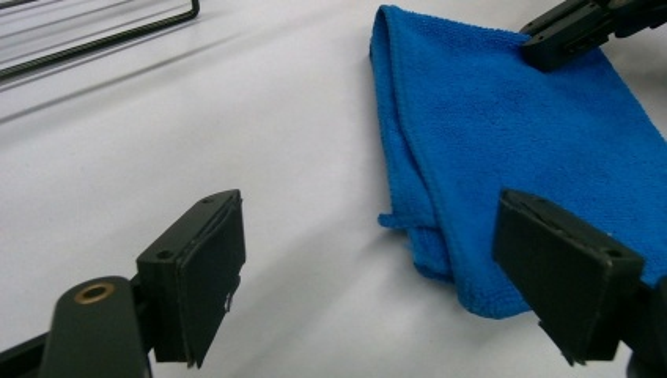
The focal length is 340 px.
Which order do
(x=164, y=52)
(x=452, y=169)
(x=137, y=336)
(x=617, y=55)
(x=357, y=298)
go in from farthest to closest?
(x=617, y=55)
(x=164, y=52)
(x=452, y=169)
(x=357, y=298)
(x=137, y=336)

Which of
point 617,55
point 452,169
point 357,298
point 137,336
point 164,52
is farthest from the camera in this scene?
point 617,55

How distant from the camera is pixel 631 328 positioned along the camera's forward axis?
0.06 meters

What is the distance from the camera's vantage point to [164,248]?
0.07 meters

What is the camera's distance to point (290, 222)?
14.9cm

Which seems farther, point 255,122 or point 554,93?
point 554,93

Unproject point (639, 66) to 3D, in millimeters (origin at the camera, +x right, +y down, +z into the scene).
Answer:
(210, -84, 233)

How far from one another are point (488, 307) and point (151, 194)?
0.14m

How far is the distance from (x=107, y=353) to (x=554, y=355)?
154 millimetres

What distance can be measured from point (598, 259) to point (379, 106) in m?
0.13

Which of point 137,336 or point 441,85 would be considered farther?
point 441,85

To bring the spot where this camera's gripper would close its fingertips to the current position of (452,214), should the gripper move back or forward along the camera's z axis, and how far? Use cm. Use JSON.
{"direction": "forward", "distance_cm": 2.7}

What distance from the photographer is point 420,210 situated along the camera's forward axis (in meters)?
0.15

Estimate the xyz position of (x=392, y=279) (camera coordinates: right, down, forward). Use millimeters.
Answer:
(24, 38, 142)

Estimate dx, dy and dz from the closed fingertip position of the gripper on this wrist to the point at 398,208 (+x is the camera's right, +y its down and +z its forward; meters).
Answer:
(0.019, 0.001, 0.036)

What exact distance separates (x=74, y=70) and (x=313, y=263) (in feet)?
0.52

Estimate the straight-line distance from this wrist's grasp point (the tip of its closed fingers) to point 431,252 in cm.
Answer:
4.5

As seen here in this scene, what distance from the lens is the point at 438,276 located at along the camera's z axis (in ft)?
0.46

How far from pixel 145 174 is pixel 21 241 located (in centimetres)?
5.0

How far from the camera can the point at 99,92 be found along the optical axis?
16.9 centimetres

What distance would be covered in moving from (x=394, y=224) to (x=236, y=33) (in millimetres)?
146

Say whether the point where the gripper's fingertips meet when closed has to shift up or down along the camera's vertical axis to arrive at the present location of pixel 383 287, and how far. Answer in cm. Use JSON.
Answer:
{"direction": "down", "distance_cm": 3.3}

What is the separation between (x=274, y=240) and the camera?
0.14m

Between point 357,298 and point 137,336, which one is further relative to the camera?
point 357,298

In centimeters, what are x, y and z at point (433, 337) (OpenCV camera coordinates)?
(3.9, 5.8, 13.3)

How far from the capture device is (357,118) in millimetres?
181

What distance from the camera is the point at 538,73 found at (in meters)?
0.20
